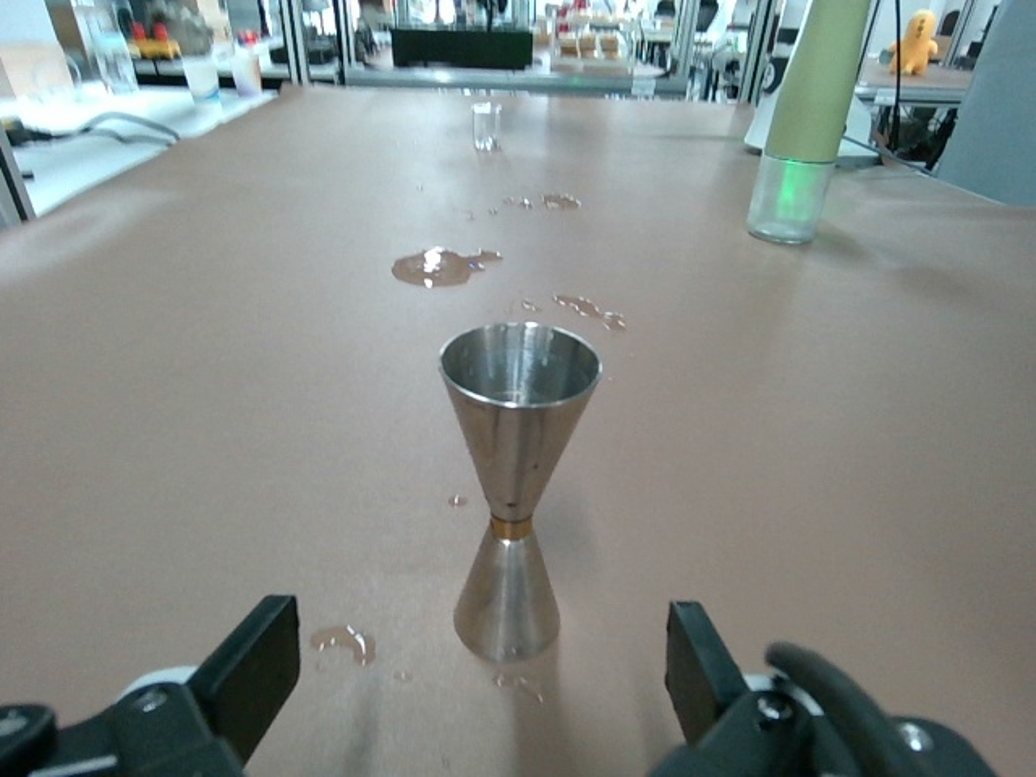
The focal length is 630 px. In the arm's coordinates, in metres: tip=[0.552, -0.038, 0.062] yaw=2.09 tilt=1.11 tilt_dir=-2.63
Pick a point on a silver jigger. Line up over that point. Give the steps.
Silver jigger: at (520, 379)
Going straight down, the gripper lands at: (487, 771)
Error right in the picture ≈ 0.009 m
Error up in the picture ≈ 0.070 m
Picture right, in the arm's axes = (cos(yaw), sin(yaw)) = (cos(2.09), sin(2.09)) = (-0.496, 0.868)
Picture up, in the arm's axes = (-sin(yaw), cos(yaw)) = (-0.868, -0.496)
Move = error right × picture right + error up × picture up = 0.009 × (-0.496, 0.868) + 0.070 × (-0.868, -0.496) = (-0.065, -0.027) m
Goal = tip + move = (0.552, -0.038) + (-0.065, -0.027) = (0.487, -0.065) m
Length of the move = √((-0.065)² + (-0.027)²) = 0.070 m
Lined up already (within 0.02 m)? 0.070 ≥ 0.02, so no
